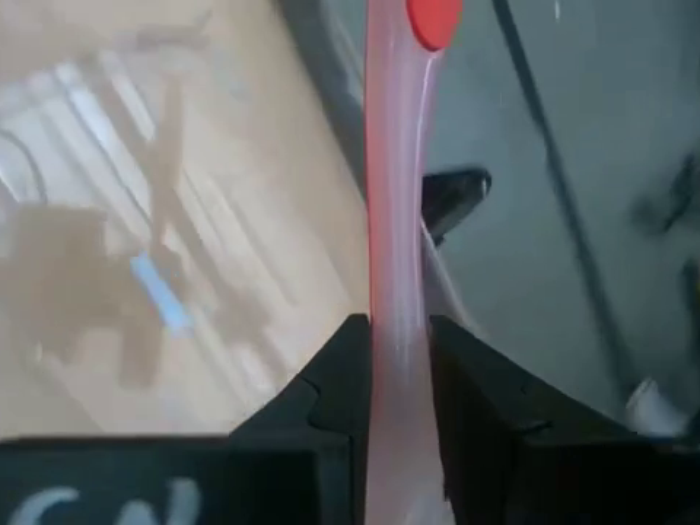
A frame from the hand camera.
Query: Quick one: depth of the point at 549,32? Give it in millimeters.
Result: Somewhere near 1627 millimeters.
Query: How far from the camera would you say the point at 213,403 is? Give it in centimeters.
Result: I'd estimate 24.3 centimeters.
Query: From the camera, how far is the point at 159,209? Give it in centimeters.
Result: Around 23.1 centimeters.
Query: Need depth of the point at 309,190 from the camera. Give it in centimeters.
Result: It's about 27.3 centimeters away.
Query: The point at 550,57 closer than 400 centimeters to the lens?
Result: Yep
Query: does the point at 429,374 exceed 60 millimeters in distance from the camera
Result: Yep
